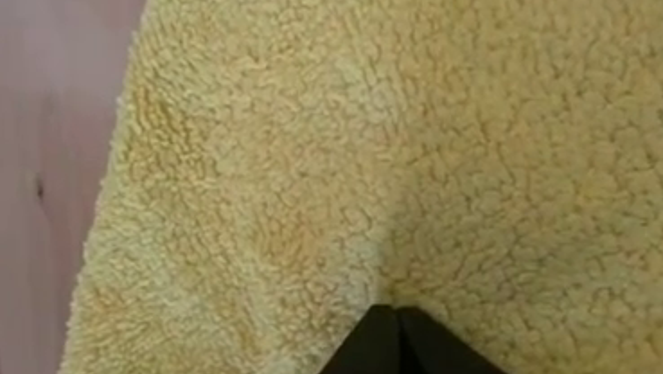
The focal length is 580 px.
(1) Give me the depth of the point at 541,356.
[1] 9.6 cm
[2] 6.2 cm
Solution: 1
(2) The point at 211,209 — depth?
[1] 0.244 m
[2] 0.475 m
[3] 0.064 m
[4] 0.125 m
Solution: 4
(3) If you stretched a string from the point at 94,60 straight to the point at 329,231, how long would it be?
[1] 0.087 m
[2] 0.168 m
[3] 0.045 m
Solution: 1
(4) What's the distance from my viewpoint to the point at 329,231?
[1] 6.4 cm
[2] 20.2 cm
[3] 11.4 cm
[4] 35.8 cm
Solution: 3
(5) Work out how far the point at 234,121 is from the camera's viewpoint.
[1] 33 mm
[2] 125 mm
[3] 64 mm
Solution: 2
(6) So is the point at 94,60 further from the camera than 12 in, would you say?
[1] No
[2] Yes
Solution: 1
